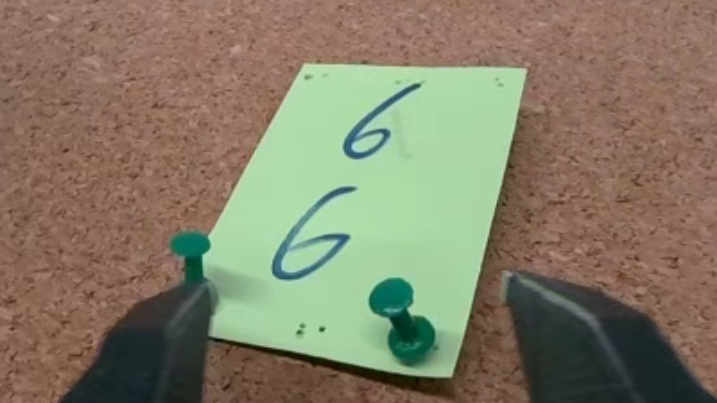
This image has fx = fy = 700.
The true width of the green note at (391, 154) is 5.1 centimetres.
Comparing how far the green pushpin at (391, 300) and the green note at (391, 154) are from the camera, the farther is the green note.
The distance from the green note at (391, 154) to the green pushpin at (391, 300) is 4.6 centimetres.
